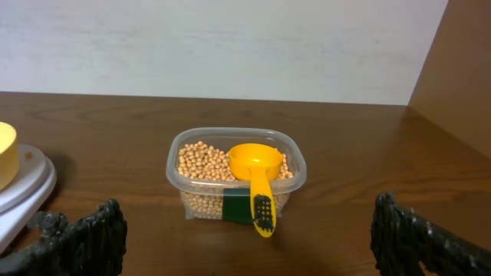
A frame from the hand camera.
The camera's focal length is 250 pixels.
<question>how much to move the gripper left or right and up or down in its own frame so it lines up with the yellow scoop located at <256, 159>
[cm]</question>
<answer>1.6 centimetres right; 8.7 centimetres down</answer>
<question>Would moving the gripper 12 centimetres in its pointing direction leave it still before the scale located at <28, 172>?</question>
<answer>yes</answer>
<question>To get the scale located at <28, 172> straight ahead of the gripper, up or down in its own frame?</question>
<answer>down</answer>
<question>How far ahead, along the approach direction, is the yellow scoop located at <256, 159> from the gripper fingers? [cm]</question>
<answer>approx. 20.5 centimetres</answer>
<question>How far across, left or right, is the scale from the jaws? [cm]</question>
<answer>26.2 centimetres left</answer>
